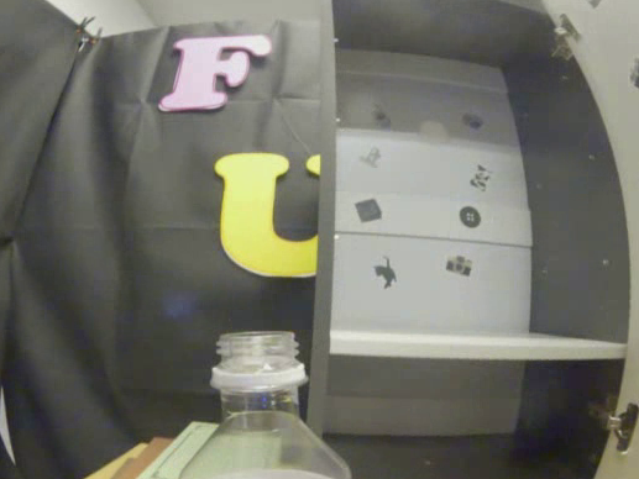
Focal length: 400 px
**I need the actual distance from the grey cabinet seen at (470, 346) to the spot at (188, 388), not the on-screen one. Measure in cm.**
67.4 cm

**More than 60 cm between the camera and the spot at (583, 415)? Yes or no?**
No

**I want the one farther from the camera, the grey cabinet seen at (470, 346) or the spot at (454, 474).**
The spot at (454, 474)

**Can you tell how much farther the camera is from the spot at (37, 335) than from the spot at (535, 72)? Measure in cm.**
12.2 cm

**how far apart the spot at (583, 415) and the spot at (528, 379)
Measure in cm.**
20.2 cm

